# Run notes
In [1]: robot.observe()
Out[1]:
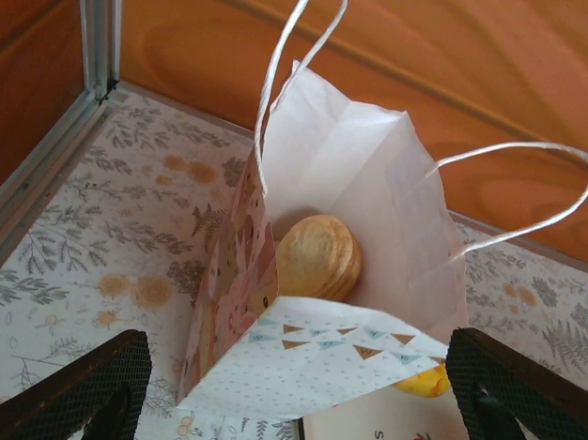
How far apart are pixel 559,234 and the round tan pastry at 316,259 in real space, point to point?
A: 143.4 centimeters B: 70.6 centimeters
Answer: B: 70.6 centimeters
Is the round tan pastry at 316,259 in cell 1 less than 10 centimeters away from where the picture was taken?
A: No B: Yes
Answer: A: No
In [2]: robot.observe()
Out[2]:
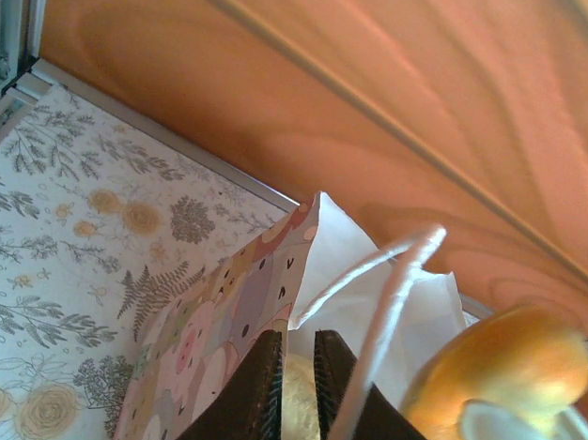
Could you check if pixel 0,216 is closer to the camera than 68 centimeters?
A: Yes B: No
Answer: A: Yes
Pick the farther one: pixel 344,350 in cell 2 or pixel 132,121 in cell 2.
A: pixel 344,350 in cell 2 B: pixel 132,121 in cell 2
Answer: B: pixel 132,121 in cell 2
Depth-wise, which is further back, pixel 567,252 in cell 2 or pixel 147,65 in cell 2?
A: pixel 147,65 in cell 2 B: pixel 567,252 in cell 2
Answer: B: pixel 567,252 in cell 2
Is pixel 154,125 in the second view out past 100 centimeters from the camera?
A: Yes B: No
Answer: B: No
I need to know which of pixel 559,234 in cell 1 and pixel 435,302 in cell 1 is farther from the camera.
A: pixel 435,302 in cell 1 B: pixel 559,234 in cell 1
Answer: B: pixel 559,234 in cell 1
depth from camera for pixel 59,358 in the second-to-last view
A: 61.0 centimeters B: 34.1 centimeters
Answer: B: 34.1 centimeters
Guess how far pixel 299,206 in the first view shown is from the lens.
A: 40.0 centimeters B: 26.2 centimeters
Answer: A: 40.0 centimeters
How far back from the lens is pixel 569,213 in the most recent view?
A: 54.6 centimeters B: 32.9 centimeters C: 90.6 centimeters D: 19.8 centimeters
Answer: A: 54.6 centimeters
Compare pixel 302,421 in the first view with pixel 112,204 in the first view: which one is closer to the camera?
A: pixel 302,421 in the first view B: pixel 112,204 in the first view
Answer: A: pixel 302,421 in the first view
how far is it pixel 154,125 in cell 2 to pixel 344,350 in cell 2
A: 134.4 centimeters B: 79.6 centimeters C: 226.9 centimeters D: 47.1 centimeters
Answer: D: 47.1 centimeters
